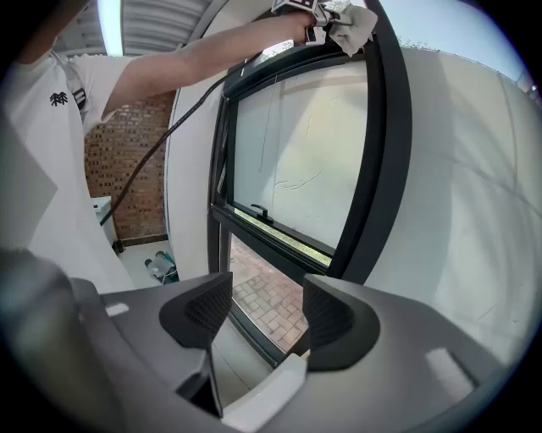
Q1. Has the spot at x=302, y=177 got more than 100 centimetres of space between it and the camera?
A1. No

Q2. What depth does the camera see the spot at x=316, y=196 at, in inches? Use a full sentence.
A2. Seen from the camera, the spot at x=316, y=196 lies at a depth of 17.6 inches.

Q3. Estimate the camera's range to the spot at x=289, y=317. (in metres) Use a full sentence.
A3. Along the camera's viewing axis, the spot at x=289, y=317 is 1.013 metres out.

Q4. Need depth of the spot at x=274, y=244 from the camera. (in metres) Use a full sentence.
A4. Relative to the camera, the spot at x=274, y=244 sits at a depth of 0.453 metres.

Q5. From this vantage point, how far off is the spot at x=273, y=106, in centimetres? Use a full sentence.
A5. The spot at x=273, y=106 has a depth from the camera of 49.0 centimetres.

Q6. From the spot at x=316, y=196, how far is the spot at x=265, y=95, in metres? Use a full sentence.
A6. Going straight from the spot at x=316, y=196 to the spot at x=265, y=95 covers 0.568 metres.

